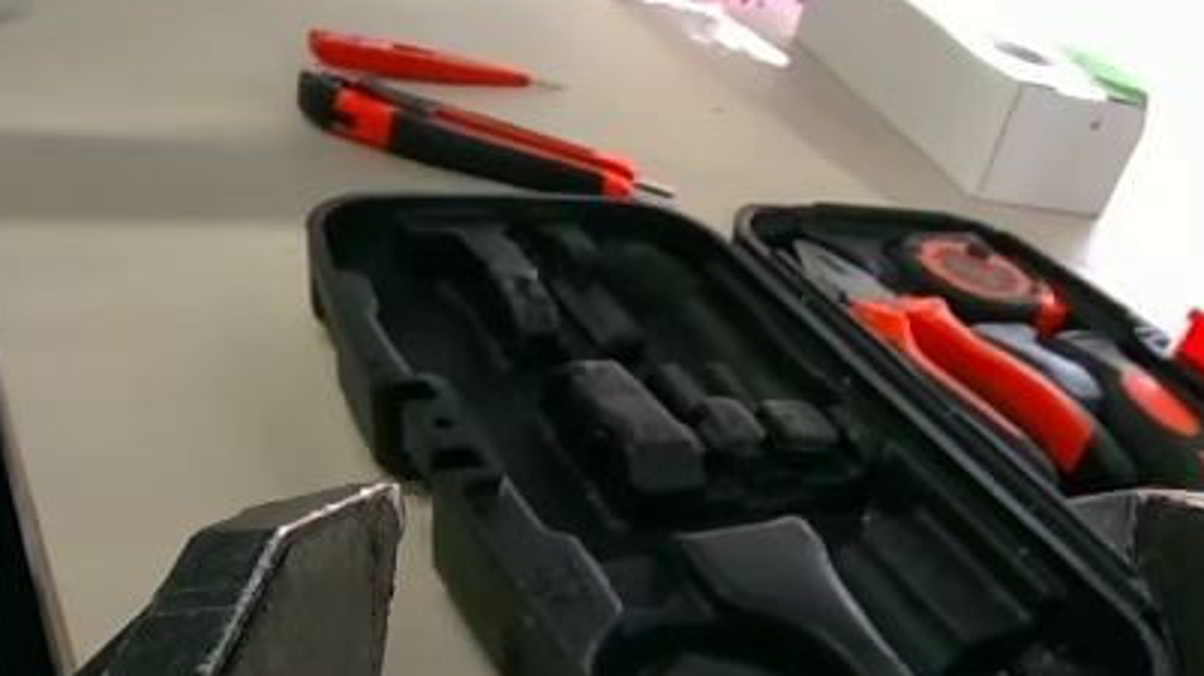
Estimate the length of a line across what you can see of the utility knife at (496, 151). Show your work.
Actual size ≈ 13.3 cm
Opposite edges: (298, 94), (633, 191)
Size in the image = √((633 − 298)² + (191 − 94)²) = 349 px
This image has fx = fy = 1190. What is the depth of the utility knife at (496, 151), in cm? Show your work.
Depth = focal length × actual size / size in the image = 1190 × 13.3 / 349 = 45.3 cm
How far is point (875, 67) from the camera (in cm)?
70.7
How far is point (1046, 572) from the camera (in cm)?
28.7
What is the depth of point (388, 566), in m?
0.101
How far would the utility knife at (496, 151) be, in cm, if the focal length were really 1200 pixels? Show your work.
Depth = focal length × actual size / size in the image = 1200 × 13.3 / 349 = 45.7 cm
